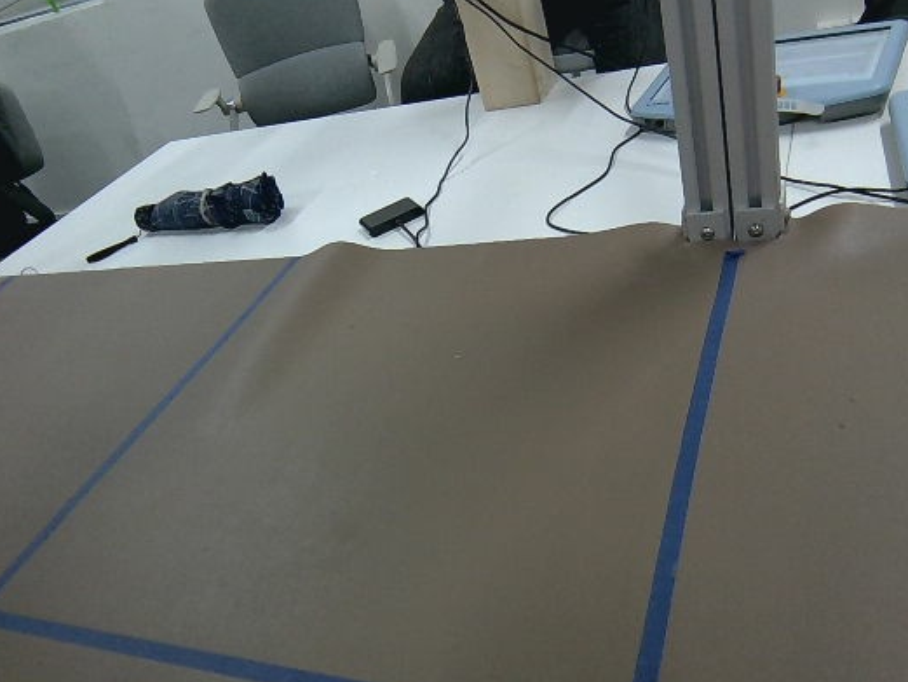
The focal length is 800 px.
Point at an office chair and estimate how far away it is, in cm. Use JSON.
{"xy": [293, 44], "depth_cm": 242.9}
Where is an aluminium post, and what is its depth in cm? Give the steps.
Pixel: (724, 107)
Endpoints: (677, 116), (776, 108)
Apparent span = sqrt((776 - 677)**2 + (116 - 108)**2) = 99 px
Actual span ~ 6.1 cm
Distance from the camera = focal length * actual span / apparent span = 800 * 6.1 / 99 = 49.3 cm
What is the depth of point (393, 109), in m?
1.39
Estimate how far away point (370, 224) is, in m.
1.01
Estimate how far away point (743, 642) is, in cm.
33.4
